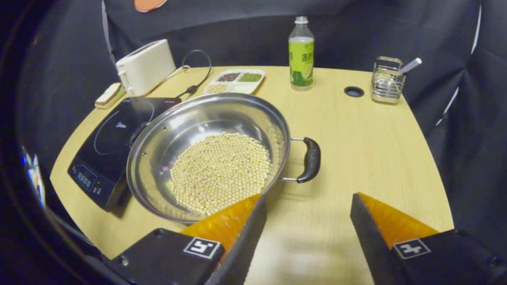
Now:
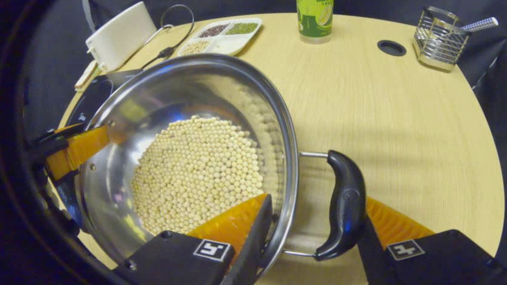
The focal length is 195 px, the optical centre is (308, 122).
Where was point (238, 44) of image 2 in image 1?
[249, 89]
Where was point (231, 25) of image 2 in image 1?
[242, 74]
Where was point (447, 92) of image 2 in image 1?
[391, 120]
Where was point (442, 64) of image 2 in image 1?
[389, 99]
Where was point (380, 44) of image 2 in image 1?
[346, 90]
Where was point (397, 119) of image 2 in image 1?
[351, 135]
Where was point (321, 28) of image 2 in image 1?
[305, 80]
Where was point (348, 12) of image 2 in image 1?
[326, 65]
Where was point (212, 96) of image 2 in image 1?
[238, 119]
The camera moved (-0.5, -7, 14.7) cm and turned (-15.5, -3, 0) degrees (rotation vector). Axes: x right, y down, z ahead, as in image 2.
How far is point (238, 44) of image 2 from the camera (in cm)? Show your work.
Match in image 1: (249, 89)
Lens distortion: too large to triangulate
Estimated depth ≈ 32.0 cm
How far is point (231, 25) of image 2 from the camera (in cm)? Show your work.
Match in image 1: (242, 74)
Lens distortion: too large to triangulate
Estimated depth ≈ 36.9 cm
